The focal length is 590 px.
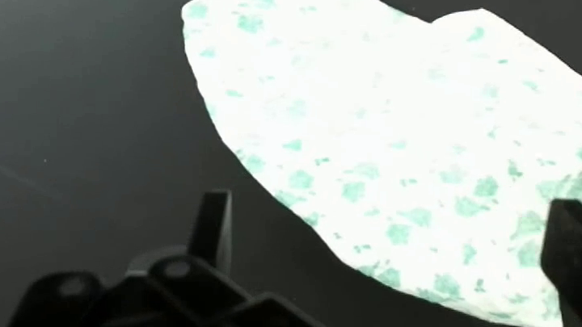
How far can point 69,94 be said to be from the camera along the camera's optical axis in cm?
35.7

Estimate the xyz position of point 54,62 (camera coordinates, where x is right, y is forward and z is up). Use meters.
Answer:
(-0.142, 0.351, 0.061)

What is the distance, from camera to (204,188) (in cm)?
36.8

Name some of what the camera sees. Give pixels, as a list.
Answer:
- cloth (406,122)

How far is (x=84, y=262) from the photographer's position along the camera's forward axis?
39.5 cm

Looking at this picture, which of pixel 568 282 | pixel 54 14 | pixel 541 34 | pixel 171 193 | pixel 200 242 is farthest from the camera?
pixel 171 193

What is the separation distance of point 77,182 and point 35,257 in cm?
6.5

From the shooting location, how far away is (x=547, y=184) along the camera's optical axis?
19.3 centimetres

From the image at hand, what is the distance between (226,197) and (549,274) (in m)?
0.089

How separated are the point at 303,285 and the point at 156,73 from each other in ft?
0.533

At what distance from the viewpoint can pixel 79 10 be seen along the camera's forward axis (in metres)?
0.339

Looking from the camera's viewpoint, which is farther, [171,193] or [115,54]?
[171,193]

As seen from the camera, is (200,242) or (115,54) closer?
(200,242)

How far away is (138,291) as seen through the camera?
0.116 meters

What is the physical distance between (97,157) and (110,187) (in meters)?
0.021

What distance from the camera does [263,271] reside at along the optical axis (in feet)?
1.259

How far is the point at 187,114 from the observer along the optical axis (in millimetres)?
353

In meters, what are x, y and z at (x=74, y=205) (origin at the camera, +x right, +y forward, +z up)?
(-0.140, 0.381, -0.027)
